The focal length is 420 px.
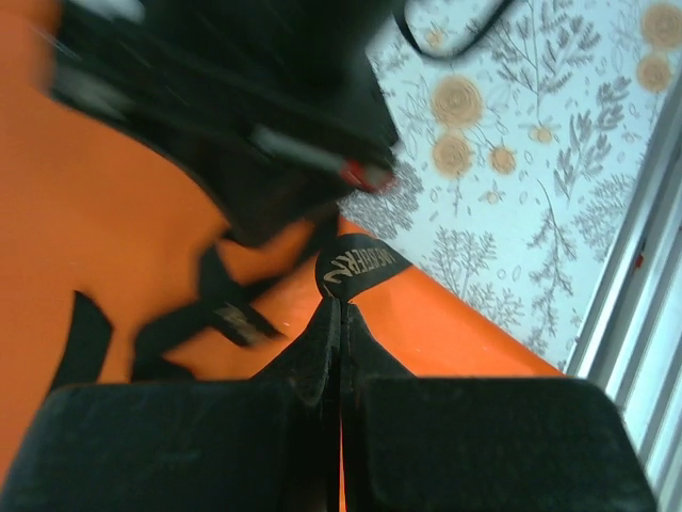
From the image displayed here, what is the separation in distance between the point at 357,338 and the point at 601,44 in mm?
348

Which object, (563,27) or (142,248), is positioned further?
(563,27)

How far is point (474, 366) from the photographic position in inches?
10.41

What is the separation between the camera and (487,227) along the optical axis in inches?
11.93

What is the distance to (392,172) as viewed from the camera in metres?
0.131

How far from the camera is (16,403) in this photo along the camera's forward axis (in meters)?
0.245

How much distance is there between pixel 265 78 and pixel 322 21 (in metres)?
0.019

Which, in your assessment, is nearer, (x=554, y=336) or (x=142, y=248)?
(x=142, y=248)

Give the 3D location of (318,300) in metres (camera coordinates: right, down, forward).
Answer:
(-0.012, 0.027, 0.264)

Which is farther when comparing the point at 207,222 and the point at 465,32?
the point at 465,32

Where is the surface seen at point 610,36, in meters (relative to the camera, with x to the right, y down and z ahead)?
(0.212, -0.171, 0.321)

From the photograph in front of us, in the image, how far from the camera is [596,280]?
304mm

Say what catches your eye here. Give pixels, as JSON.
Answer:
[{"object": "narrow black ribbon", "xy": [361, 267]}]

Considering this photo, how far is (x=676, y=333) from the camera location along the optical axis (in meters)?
0.304

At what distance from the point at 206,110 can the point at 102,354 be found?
20.4cm

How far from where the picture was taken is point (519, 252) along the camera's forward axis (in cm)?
30.3

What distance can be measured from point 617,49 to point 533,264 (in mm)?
183

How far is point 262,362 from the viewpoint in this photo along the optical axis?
252 millimetres
